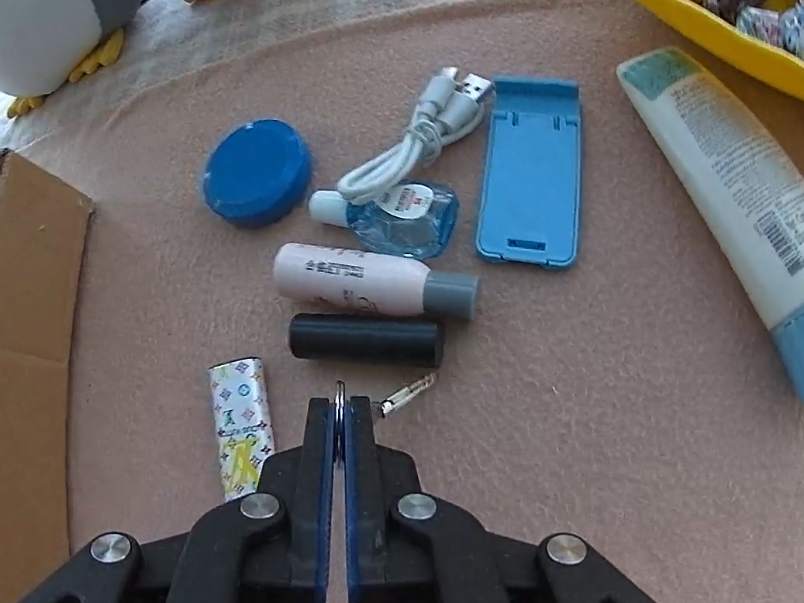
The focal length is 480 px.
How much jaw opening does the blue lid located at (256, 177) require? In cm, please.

Around 4.8 centimetres.

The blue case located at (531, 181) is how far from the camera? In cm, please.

Around 16.0 centimetres.

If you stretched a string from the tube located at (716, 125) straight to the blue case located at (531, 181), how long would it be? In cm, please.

Around 7.5 centimetres.

